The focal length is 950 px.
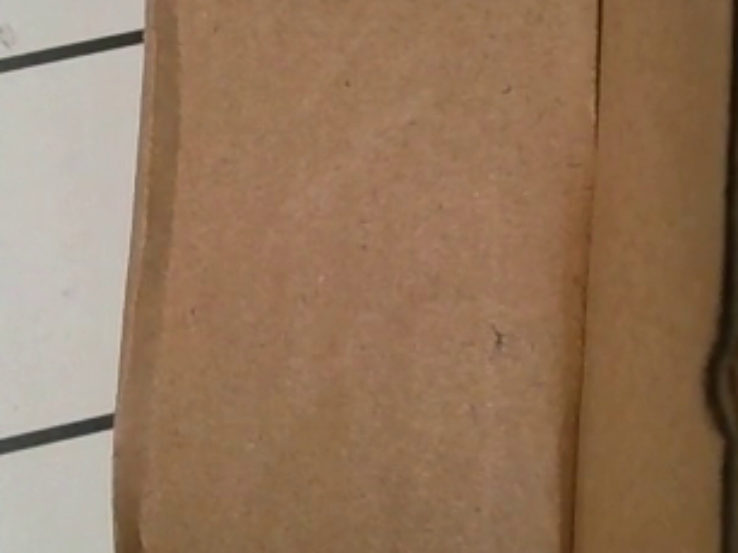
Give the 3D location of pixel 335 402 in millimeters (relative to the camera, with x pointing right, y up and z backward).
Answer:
(-3, -12, -88)

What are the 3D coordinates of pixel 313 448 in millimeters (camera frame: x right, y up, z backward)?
(-5, -16, -88)

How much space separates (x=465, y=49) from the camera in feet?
0.304

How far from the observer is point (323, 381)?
0.089 metres

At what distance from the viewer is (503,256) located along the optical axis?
0.088 metres

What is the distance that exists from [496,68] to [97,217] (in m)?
0.178

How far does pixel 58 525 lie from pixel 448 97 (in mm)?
188

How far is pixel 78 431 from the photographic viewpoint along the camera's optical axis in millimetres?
241

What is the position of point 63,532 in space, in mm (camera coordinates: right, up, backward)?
(-78, -65, -238)

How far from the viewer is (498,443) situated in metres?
0.085

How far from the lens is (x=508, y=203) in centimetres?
8.9

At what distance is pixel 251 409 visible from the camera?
0.296ft

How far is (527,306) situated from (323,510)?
26 millimetres

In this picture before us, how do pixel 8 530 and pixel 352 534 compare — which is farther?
pixel 8 530

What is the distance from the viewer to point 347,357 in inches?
3.50

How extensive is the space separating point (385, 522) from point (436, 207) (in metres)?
0.029

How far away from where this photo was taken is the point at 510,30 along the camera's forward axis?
3.62 inches

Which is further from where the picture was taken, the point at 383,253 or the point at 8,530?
the point at 8,530

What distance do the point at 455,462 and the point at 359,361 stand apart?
13 mm

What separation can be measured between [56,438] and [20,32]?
109mm
